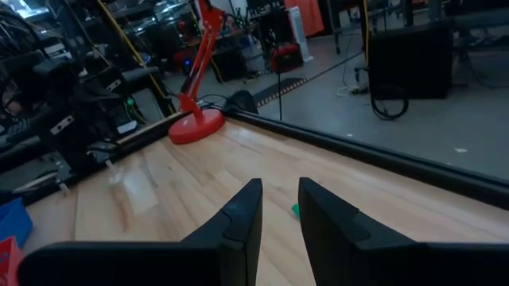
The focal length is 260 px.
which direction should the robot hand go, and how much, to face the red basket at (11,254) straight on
0.324 metres to the left / 0.189 metres down.
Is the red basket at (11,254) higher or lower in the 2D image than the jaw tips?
Lower.
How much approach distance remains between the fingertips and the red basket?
About 0.158 metres.
